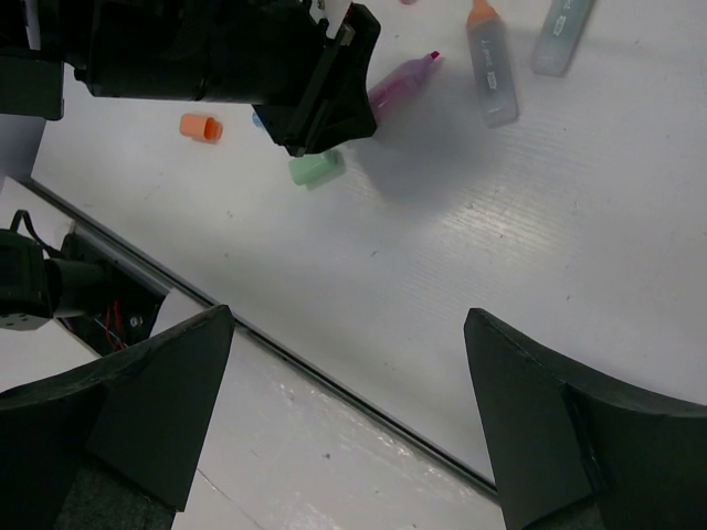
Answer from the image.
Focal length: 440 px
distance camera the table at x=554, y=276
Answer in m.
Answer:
Approximately 0.286m
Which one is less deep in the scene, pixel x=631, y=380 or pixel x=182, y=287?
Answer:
Pixel x=631, y=380
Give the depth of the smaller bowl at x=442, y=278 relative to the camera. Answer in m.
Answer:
Not visible
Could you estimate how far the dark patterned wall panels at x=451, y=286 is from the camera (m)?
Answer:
No dark patterned wall panels visible
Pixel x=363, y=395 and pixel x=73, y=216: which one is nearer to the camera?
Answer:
Pixel x=363, y=395
